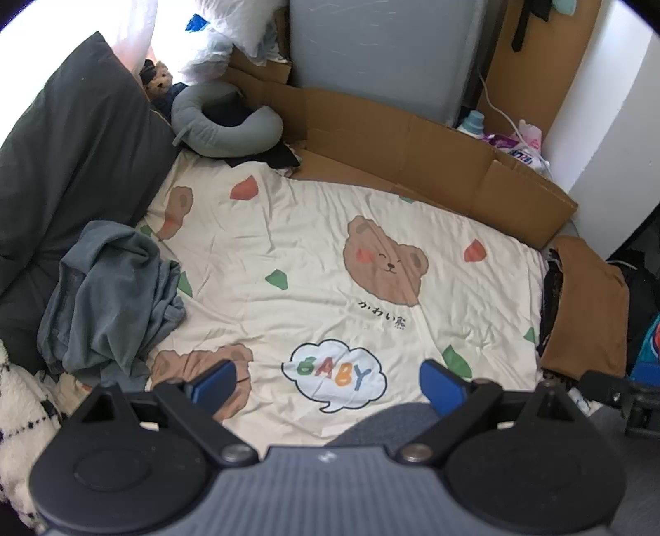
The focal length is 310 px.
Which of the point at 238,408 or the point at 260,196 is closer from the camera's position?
the point at 238,408

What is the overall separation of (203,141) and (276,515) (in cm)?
72.6

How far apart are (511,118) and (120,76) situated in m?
0.95

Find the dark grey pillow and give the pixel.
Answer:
[70, 165]

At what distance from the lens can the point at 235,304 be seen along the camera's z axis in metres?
0.56

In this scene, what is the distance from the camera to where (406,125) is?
1.925 ft

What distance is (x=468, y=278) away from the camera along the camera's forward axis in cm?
57.2

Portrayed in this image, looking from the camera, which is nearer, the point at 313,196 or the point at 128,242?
the point at 128,242

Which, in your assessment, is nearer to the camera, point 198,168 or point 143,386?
point 143,386

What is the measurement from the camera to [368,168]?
29.16 inches

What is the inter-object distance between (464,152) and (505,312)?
338 mm

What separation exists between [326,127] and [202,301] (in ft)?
1.69

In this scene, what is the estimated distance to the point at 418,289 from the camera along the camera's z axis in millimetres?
566

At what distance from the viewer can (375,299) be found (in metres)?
0.56

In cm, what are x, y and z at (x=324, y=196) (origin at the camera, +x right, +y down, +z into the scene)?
(-0.6, -20.9, 69.0)

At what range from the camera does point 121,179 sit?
52.5 cm

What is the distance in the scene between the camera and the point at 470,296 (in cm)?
55.5

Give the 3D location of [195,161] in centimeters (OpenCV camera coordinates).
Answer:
(-32.4, -30.8, 66.2)
